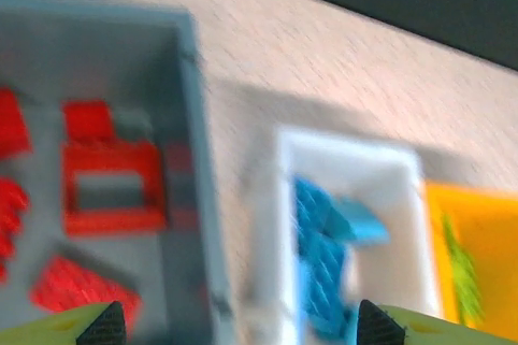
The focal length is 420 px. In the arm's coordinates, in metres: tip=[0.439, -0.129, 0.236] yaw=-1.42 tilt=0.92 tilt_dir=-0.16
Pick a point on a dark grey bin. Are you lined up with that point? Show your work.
Dark grey bin: pixel (54, 49)
Where the gripper would land if lowered vertically: (125, 335)
Gap right in the image ~ -0.068 m
Gap up in the image ~ 0.158 m
Image right, in the arm's axes = (cos(yaw), sin(yaw)) = (cos(-1.42), sin(-1.42)) = (0.150, -0.989)
Image up, in the arm's axes = (-sin(yaw), cos(yaw)) = (0.989, 0.150)
Move = gap right * image right + gap up * image up = -0.068 * (0.150, -0.989) + 0.158 * (0.989, 0.150) = (0.146, 0.091) m
Target = tip + move = (0.439, -0.129) + (0.146, 0.091) = (0.585, -0.038) m
Length of the move = sqrt(0.146**2 + 0.091**2) = 0.172 m
Lined up (within 0.02 m)? 0.172 >= 0.02, so no
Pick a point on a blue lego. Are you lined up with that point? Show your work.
Blue lego: pixel (349, 221)
Where the gripper would land if lowered vertically: (125, 335)
Gap right in the image ~ 0.157 m
Gap up in the image ~ 0.084 m
Image right, in the arm's axes = (cos(yaw), sin(yaw)) = (cos(-1.42), sin(-1.42)) = (0.150, -0.989)
Image up, in the arm's axes = (-sin(yaw), cos(yaw)) = (0.989, 0.150)
Move = gap right * image right + gap up * image up = 0.157 * (0.150, -0.989) + 0.084 * (0.989, 0.150) = (0.107, -0.143) m
Target = tip + move = (0.439, -0.129) + (0.107, -0.143) = (0.546, -0.272) m
Length of the move = sqrt(0.107**2 + (-0.143)**2) = 0.179 m
Lined up (within 0.02 m)? 0.179 >= 0.02, so no
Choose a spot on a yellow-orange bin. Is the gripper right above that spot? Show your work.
Yellow-orange bin: pixel (498, 226)
Where the gripper would land if lowered vertically: (125, 335)
Gap right in the image ~ 0.312 m
Gap up in the image ~ 0.093 m
Image right, in the arm's axes = (cos(yaw), sin(yaw)) = (cos(-1.42), sin(-1.42)) = (0.150, -0.989)
Image up, in the arm's axes = (-sin(yaw), cos(yaw)) = (0.989, 0.150)
Move = gap right * image right + gap up * image up = 0.312 * (0.150, -0.989) + 0.093 * (0.989, 0.150) = (0.139, -0.295) m
Target = tip + move = (0.439, -0.129) + (0.139, -0.295) = (0.578, -0.424) m
Length of the move = sqrt(0.139**2 + (-0.295)**2) = 0.326 m
Lined up (within 0.02 m)? 0.326 >= 0.02, so no
